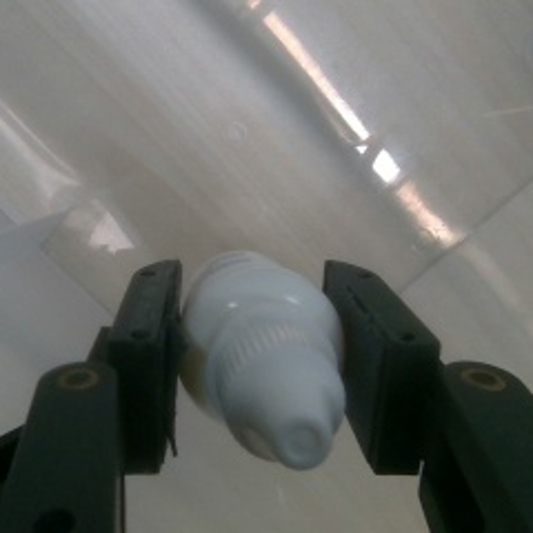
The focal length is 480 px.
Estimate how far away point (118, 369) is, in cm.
7.5
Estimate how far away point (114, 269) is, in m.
0.159
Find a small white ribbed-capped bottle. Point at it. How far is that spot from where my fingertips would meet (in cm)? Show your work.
Where the fingertips would meet: at (243, 294), depth: about 11.2 cm
Small white ribbed-capped bottle: at (265, 356), depth: about 7.5 cm
Ahead = object depth - fingertip depth = 7.5 - 11.2 = -3.7 cm
Right of the fingertips: about 0.0 cm
Down from the fingertips: about 0.7 cm
Straight-line distance = sqrt(ahead^2 + right^2 + down^2) = sqrt((-3.7)^2 + 0.0^2 + 0.7^2) = 3.8 cm
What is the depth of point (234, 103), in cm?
14.6
